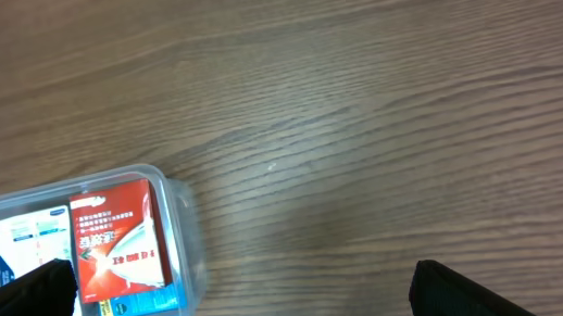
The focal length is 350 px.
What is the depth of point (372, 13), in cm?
33.1
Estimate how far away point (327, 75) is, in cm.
33.2
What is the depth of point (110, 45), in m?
0.38
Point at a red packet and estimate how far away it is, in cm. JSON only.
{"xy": [122, 251], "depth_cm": 27.9}
